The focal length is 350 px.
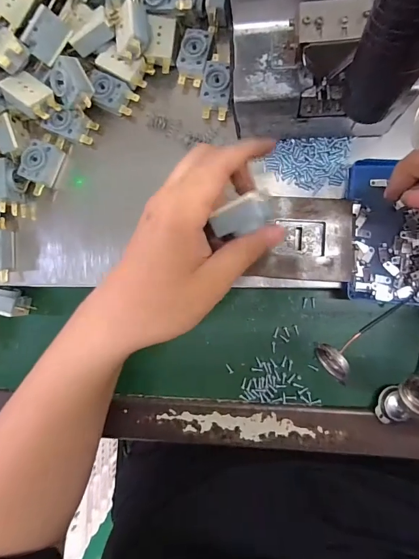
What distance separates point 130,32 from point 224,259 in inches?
8.37

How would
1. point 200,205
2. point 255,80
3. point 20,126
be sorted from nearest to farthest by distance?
point 200,205
point 255,80
point 20,126

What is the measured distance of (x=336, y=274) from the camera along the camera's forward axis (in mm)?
268

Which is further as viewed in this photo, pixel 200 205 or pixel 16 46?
pixel 16 46

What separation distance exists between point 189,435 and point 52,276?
0.19 meters

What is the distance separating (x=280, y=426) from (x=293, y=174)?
219 mm

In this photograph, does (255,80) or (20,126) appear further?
(20,126)

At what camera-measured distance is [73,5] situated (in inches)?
11.83

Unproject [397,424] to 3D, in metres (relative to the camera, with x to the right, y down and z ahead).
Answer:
(0.155, 0.117, 0.298)

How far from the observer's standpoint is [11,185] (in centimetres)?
31.8

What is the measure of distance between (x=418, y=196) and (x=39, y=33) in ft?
1.06

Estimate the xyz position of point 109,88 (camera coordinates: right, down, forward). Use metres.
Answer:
(-0.090, -0.172, 0.305)

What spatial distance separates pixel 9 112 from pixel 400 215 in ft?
1.17

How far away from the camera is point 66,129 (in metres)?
0.31

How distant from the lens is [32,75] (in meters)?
0.30

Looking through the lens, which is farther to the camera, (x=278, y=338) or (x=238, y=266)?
(x=278, y=338)

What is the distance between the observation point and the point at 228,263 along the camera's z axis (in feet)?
0.70

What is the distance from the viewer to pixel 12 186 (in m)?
0.32

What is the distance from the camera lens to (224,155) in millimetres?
203

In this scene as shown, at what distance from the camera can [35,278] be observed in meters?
0.34

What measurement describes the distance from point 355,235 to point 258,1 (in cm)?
18.4

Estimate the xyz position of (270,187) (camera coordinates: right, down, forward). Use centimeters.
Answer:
(5.4, -8.0, 29.6)

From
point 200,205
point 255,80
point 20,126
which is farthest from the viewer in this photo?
point 20,126
